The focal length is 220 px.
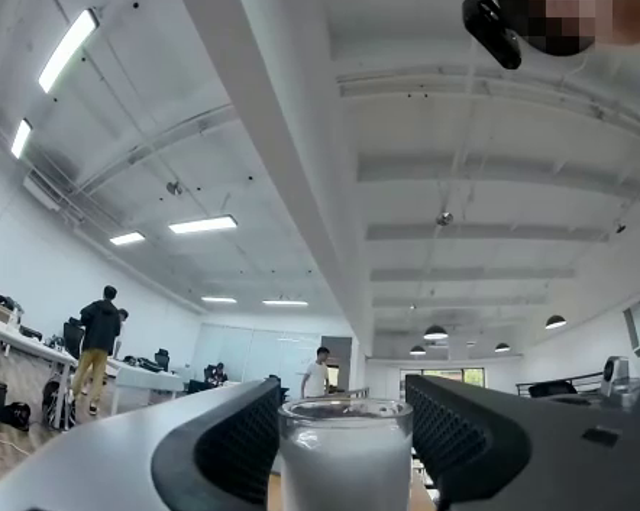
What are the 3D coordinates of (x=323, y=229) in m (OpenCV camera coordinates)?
(0.025, -0.195, 1.629)

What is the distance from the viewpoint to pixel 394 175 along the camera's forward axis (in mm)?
2728

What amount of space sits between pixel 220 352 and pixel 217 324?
99.2cm

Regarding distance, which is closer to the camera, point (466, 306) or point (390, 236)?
point (390, 236)

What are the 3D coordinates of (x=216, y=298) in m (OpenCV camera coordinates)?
(-3.167, 1.278, 6.361)

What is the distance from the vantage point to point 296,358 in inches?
238.34

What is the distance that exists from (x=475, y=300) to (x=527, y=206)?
12.291ft

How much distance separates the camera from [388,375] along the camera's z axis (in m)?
7.171

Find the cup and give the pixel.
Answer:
(346, 494)

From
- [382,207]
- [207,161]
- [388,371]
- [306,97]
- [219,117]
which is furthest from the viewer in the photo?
[388,371]

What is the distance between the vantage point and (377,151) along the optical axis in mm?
2655

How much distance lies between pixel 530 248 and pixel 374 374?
6.545 m

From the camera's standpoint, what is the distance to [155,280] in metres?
5.486

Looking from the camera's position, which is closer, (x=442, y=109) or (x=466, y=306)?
(x=442, y=109)

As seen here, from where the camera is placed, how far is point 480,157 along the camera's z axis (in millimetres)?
2350

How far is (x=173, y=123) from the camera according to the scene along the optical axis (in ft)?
7.502

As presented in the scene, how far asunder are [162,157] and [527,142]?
16.835 ft

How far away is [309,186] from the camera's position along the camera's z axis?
129.8cm
